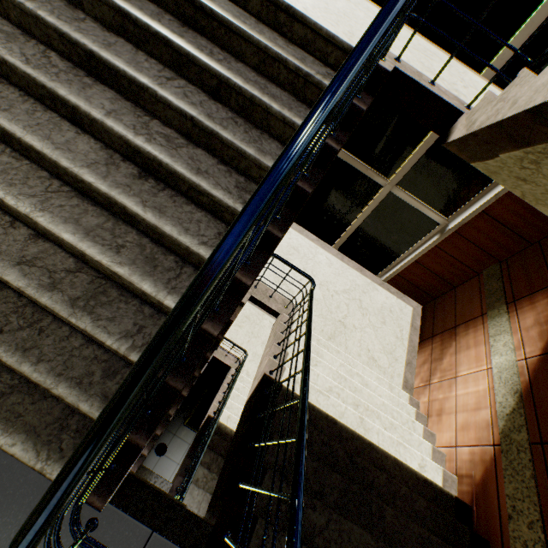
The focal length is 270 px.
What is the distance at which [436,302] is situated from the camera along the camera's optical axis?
5.70 meters

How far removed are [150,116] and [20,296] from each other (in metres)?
1.35

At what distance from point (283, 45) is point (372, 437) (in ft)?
12.6

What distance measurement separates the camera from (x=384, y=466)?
289cm

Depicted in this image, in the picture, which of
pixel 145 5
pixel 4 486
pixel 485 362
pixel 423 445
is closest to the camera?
pixel 4 486

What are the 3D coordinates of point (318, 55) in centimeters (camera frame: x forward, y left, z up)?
(194, -31, 155)

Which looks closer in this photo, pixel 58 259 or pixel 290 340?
pixel 58 259

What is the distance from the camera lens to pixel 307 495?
2.05 m

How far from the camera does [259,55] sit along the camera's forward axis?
72.2 inches

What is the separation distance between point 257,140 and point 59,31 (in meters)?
1.33

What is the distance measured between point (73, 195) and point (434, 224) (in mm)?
5310

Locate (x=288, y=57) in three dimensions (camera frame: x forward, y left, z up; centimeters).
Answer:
(176, -9, 139)

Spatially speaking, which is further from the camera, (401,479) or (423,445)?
(423,445)

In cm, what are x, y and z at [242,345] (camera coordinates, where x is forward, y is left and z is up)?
(781, 89, -204)

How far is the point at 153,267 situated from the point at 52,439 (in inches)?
41.1

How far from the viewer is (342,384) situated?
12.5 ft

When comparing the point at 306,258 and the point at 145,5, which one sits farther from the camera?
the point at 306,258

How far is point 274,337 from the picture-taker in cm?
380

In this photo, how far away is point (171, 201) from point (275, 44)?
1.26 m

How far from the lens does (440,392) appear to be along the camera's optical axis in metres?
4.27

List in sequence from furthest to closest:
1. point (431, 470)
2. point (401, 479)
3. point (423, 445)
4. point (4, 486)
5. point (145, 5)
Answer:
point (423, 445) → point (431, 470) → point (401, 479) → point (145, 5) → point (4, 486)

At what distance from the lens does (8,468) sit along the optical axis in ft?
4.81

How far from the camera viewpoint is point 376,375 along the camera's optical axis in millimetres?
4496
